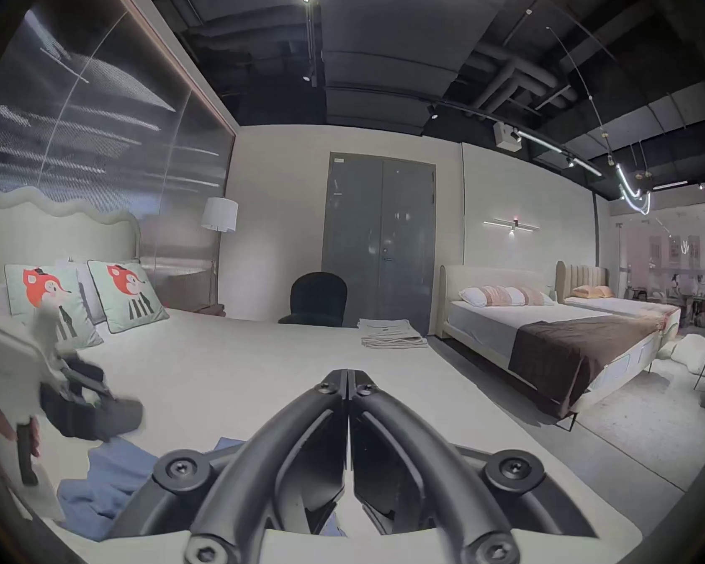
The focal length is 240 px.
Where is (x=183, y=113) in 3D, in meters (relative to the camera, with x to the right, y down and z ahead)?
(-1.628, -1.580, 1.497)

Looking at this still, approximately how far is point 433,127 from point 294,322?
320.2 centimetres

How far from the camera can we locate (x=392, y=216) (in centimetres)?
290.2

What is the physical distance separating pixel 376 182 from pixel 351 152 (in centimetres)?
53.7

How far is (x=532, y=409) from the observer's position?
1111mm

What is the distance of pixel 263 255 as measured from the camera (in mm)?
2776

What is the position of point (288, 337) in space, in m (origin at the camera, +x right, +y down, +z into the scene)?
(-0.302, 0.266, 1.087)

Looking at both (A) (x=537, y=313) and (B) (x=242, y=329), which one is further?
(A) (x=537, y=313)

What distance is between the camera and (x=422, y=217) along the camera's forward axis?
2.931 metres

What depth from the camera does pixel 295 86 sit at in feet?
8.651

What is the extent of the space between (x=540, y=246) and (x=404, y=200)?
2436 millimetres

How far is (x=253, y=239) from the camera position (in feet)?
9.033

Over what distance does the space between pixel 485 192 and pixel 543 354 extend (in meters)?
2.605

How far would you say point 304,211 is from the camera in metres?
2.803

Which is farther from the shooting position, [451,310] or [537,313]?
[451,310]

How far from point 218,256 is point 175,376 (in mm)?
2547

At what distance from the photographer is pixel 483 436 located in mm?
415

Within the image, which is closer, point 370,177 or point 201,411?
point 201,411

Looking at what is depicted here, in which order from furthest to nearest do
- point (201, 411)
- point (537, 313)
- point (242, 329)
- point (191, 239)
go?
point (191, 239) > point (537, 313) > point (242, 329) > point (201, 411)

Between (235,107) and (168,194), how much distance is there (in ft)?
6.797

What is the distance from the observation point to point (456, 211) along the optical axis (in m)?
2.954

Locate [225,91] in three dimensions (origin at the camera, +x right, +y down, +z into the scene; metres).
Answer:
(-2.028, -2.967, 2.581)

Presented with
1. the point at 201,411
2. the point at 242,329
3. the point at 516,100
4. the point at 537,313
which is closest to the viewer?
the point at 201,411
